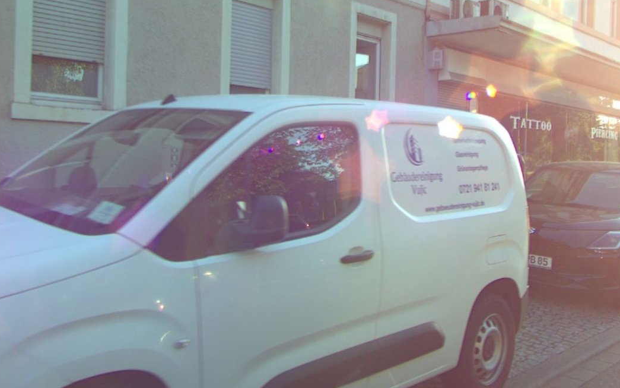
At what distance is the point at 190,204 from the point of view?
13.4 ft

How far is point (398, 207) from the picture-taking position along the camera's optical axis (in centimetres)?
322

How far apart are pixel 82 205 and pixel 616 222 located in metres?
5.97

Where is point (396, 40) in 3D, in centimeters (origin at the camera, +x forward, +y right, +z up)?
(1119, 155, 275)

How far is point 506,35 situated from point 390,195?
1003cm

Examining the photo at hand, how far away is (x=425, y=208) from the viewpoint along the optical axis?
343 cm

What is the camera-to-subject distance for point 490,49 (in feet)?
44.5

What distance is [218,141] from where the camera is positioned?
7.87 feet

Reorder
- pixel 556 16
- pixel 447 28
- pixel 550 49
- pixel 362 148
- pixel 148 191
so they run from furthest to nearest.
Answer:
pixel 556 16
pixel 550 49
pixel 447 28
pixel 362 148
pixel 148 191

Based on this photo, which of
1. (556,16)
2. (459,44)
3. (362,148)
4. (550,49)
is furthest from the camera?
(556,16)

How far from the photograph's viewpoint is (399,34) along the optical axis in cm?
1125

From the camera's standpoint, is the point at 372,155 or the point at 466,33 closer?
the point at 372,155

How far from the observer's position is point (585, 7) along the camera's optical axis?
18137 mm

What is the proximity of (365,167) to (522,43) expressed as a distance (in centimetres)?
1121

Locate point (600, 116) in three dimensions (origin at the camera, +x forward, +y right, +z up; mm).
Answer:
(23241, 10313, 2751)

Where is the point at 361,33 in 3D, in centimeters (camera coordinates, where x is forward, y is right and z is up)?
(1074, 89, 278)

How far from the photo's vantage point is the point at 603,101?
1900 centimetres

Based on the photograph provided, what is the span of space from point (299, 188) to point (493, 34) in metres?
9.86

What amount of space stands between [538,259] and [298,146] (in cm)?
449

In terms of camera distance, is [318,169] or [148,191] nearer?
[148,191]

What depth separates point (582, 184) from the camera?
878cm

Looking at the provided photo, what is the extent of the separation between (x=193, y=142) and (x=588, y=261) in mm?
5202

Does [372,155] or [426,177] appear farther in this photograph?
[426,177]
